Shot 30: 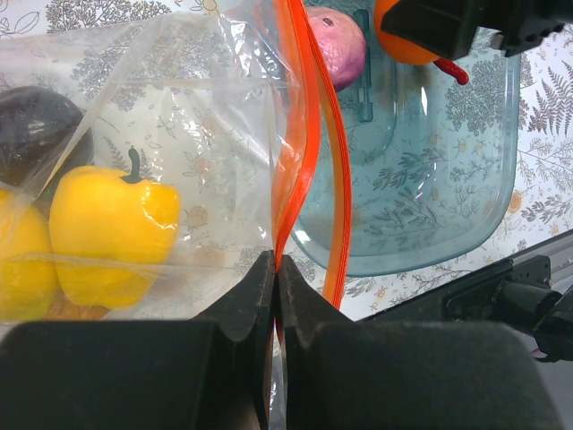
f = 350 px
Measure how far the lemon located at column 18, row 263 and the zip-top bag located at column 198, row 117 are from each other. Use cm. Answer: ~16.7 cm
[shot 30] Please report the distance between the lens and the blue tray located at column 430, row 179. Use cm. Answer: ~39.9 cm
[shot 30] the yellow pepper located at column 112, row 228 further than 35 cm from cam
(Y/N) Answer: N
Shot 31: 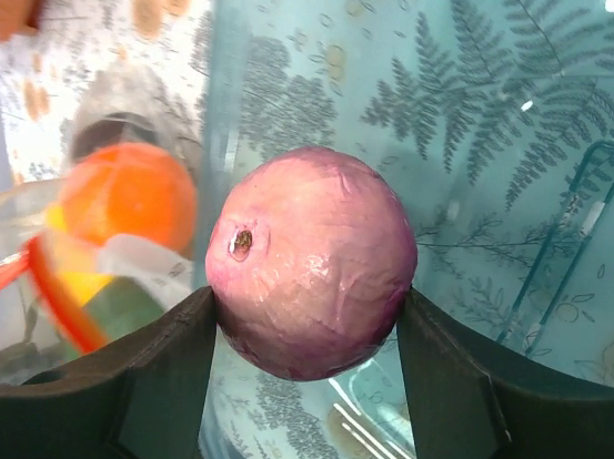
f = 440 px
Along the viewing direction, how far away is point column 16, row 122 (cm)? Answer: ~56.2 cm
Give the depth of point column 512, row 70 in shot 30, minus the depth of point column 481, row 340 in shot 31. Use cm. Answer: 33.5 cm
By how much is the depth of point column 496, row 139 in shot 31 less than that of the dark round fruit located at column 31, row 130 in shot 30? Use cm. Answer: 6.0 cm
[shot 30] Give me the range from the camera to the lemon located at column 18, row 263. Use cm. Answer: ~21.0 cm
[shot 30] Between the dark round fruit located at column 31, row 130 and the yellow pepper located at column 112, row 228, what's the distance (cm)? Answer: ~10.4 cm
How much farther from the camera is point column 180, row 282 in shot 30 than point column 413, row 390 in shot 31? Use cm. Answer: 18.3 cm
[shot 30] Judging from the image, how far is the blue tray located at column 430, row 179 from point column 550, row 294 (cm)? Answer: ~19.9 cm
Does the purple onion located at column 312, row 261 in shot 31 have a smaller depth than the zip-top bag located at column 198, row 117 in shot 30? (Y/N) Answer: Y
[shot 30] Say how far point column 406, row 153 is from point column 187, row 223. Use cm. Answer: ~24.4 cm
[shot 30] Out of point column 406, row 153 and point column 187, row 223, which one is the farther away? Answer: point column 406, row 153
